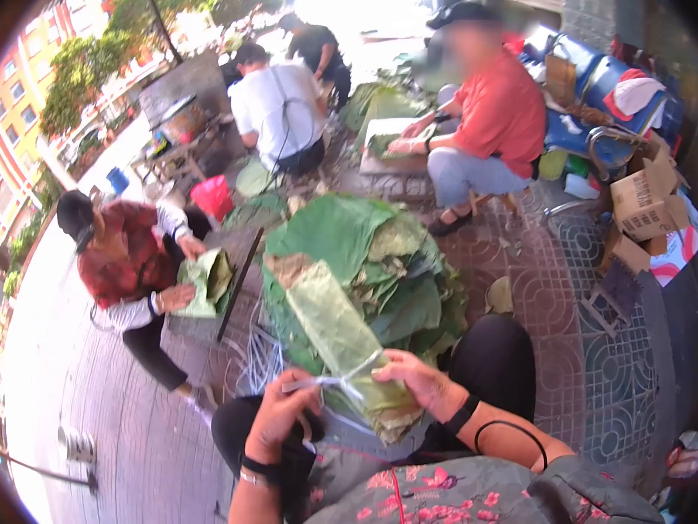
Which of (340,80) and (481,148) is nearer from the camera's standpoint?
(481,148)

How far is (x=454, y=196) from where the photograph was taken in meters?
0.90

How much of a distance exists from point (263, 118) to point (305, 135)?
0.721 feet

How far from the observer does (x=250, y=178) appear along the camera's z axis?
5.578 feet

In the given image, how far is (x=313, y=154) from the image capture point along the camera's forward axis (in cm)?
131.4

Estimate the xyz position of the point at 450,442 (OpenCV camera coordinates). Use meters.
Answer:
(0.163, 0.293, 0.339)

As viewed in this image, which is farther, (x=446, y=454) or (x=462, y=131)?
(x=462, y=131)

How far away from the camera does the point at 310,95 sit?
1042mm

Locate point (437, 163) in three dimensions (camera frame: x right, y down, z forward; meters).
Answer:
(0.291, -0.324, 0.807)

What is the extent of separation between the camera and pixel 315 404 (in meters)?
0.37

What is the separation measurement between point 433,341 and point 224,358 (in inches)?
34.54

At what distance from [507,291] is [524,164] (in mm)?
517

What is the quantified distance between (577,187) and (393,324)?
4.467ft

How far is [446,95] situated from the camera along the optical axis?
1.06m

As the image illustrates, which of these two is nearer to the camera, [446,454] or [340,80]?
[446,454]

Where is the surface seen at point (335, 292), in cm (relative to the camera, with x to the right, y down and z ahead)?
(-2.3, 5.0, 43.3)

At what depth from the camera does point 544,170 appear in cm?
119.5

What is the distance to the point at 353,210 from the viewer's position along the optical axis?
727 millimetres

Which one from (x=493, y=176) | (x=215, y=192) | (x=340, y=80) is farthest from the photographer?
(x=340, y=80)

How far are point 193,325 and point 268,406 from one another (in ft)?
1.93

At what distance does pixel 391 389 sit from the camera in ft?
1.17

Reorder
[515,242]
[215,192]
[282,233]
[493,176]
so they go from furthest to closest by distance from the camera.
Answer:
[215,192] > [515,242] > [493,176] > [282,233]

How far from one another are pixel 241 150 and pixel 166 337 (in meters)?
1.59
